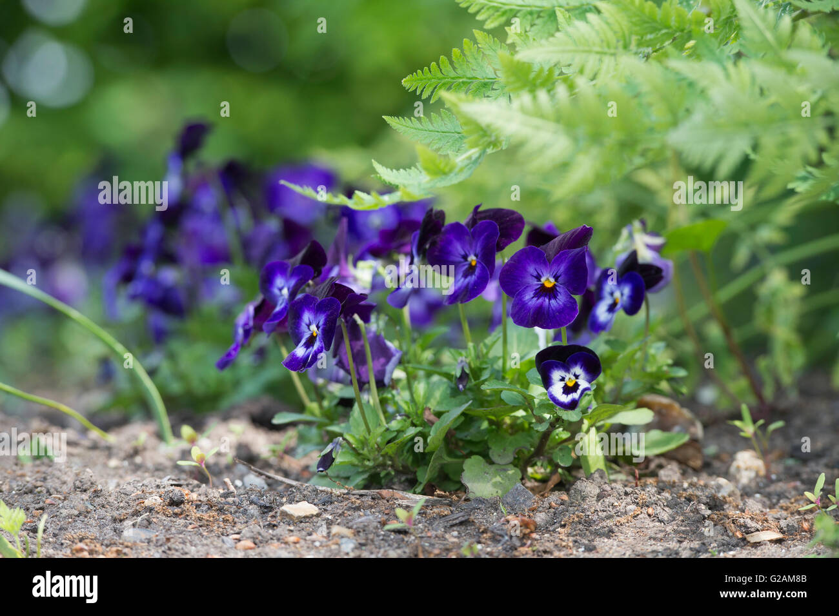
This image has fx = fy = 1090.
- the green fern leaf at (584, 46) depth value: 0.404 m.
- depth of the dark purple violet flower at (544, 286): 0.428 m.
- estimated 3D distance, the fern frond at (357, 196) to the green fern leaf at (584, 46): 0.101 m.
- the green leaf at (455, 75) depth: 0.444 m.
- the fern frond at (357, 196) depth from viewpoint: 0.404 m.
